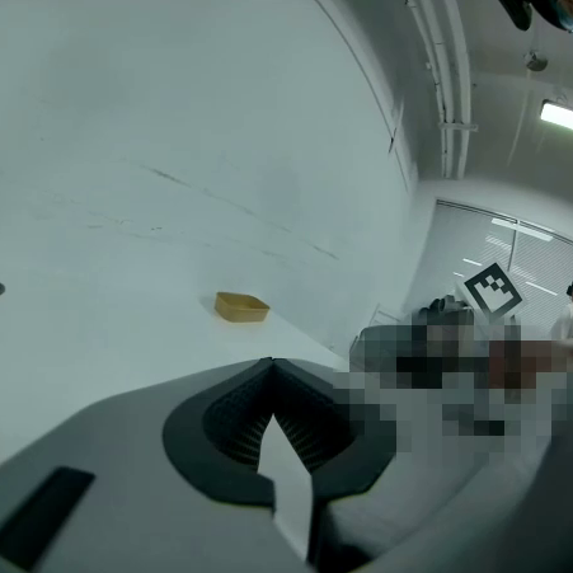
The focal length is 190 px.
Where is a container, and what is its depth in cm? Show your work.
Position in the image: (248, 313)
Endpoints: (215, 305), (266, 311)
Size in pixels = √((266 - 215)² + (311 - 305)²) = 51 px
True size ≈ 15.9 cm
Depth = focal length · true size / size in pixels = 190 · 15.9 / 51 = 59.2 cm
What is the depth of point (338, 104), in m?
0.745
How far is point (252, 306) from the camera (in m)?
0.672
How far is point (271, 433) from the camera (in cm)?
22.4
